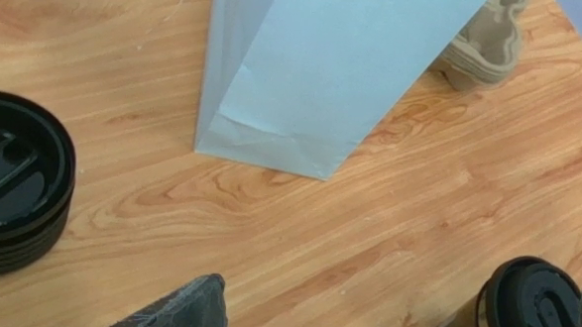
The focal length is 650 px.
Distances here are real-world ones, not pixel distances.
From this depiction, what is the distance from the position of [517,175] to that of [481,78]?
112 millimetres

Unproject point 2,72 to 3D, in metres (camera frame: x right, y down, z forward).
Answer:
(-0.197, -0.062, 0.494)

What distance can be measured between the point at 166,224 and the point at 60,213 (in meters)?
0.103

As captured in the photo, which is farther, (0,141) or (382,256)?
(382,256)

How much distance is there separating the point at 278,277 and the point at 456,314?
13.8cm

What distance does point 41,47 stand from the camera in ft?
1.695

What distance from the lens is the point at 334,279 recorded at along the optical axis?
1.667ft

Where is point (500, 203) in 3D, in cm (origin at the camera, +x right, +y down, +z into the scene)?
(21.1, 4.0, 62.5)

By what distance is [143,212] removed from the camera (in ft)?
1.570

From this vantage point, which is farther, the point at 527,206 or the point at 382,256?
the point at 527,206

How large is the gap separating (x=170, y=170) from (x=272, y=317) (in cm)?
13.4

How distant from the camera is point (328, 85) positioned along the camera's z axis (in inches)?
17.43

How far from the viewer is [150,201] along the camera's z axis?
48.6 cm

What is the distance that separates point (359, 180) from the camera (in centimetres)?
56.9

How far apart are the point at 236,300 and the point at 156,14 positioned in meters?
0.256

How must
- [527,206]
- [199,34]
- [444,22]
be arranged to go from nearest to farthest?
[444,22]
[199,34]
[527,206]

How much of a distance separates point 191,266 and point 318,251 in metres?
0.103

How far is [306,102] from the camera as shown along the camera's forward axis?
45.9 cm

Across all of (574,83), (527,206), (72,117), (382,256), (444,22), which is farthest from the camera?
(574,83)

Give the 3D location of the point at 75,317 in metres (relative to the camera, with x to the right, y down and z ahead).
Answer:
(-0.133, 0.098, 0.426)

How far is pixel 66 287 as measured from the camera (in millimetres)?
434

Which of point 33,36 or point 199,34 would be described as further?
point 199,34

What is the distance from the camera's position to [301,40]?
0.408 m
